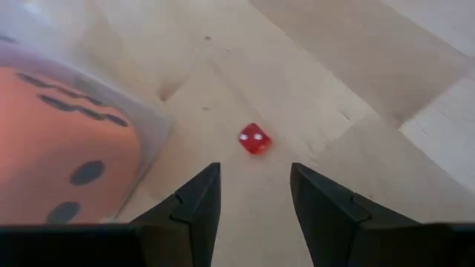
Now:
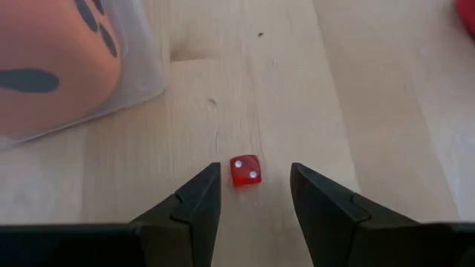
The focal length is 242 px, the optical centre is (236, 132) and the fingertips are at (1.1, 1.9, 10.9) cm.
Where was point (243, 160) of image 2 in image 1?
[246, 132]
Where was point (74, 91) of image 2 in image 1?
[117, 162]
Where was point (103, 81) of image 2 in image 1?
[129, 145]
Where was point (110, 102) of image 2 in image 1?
[146, 156]
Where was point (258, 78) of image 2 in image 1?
[226, 68]
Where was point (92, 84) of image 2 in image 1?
[124, 151]
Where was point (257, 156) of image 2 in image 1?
[256, 123]
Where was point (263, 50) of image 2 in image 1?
[217, 46]
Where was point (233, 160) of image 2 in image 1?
[239, 136]
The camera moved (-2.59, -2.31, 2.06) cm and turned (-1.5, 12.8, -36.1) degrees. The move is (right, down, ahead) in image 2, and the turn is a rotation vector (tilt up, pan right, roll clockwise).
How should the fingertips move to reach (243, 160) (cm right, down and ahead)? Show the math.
Same point in image 1: (246, 132)
Lens distortion: small
Without the rotation = (246, 132) rotated by (1.5, -12.8, 36.1) degrees = (195, 115)
Shift in x = 195 − 243 = -48 px
Pixels from centre = 195 − 236 = -41 px
Depth = (focal length × move right − pixels from centre × move ahead) / shift = (242 × (-2.59) − (-41) × 2.06) / (-48) = (-626.78 − (-84.46)) / (-48) = -542.32 / (-48) = 11.3 cm
Right of the camera = (x − centre x) × depth / focal length = (243 − 236) × 11.3 / 242 = 0.3 cm
Down from the camera = (y − centre y) × depth / focal length = (160 − 132) × 11.3 / 242 = 1.3 cm
Offset = (right, down, depth) − fingertips = (0.3, 1.3, 11.3) − (1.1, 1.9, 10.9) = (-0.8, -0.6, 0.4) cm
Would closing now pinch that exact spot? maybe
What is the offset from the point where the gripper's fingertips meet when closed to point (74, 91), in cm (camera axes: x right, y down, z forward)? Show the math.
Same point in image 1: (117, 162)
Lens distortion: small
Without the rotation = (117, 162) rotated by (1.5, -12.8, 36.1) degrees = (52, 54)
Shift in y = 54 − 91 = -37 px
Pixels from centre = 54 − 132 = -78 px
Depth = (focal length × move down − pixels from centre × move ahead) / shift = (242 × (-2.31) − (-78) × 2.06) / (-37) = (-559.02 − (-160.68)) / (-37) = -398.34 / (-37) = 10.8 cm
Right of the camera = (x − centre x) × depth / focal length = (74 − 236) × 10.8 / 242 = -7.2 cm
Down from the camera = (y − centre y) × depth / focal length = (91 − 132) × 10.8 / 242 = -1.8 cm
Offset = (right, down, depth) − fingertips = (-7.2, -1.8, 10.8) − (1.1, 1.9, 10.9) = (-8.3, -3.7, -0.1) cm
Would closing now pinch that exact spot? no
